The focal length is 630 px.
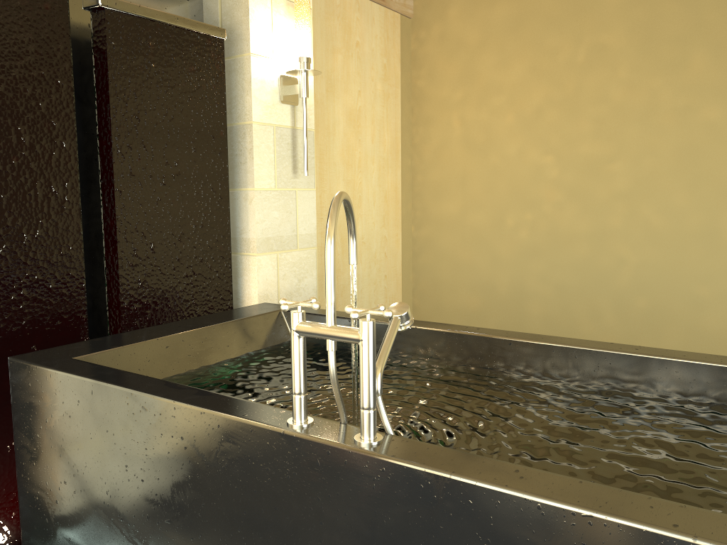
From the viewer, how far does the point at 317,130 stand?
384cm

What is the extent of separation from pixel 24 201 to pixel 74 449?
90cm

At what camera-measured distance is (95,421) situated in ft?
5.19

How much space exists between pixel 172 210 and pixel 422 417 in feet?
4.90

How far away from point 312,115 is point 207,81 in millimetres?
702

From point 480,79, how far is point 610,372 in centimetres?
310

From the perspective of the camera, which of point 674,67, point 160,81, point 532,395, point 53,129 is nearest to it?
point 532,395

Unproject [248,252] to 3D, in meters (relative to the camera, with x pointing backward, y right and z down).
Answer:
(-3.02, -0.55, -0.05)

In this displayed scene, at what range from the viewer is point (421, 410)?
5.45 feet

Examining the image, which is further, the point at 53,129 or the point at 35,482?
the point at 53,129

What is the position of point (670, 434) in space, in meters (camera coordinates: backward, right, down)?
(-1.47, 0.72, 0.40)

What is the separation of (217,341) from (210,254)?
676 mm

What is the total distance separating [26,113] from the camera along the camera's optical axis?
6.84 ft

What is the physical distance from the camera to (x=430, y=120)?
4704mm

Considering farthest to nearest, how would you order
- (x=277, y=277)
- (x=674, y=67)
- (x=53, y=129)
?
(x=674, y=67), (x=277, y=277), (x=53, y=129)

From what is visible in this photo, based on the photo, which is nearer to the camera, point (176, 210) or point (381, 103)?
point (176, 210)

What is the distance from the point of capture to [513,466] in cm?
104

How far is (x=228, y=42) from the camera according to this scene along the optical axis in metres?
2.96

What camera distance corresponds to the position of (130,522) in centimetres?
154

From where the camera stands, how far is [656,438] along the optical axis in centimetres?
144

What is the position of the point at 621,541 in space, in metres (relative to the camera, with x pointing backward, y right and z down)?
(-0.87, 0.36, 0.39)

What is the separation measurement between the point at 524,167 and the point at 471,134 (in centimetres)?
47

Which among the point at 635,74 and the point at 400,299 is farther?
the point at 400,299
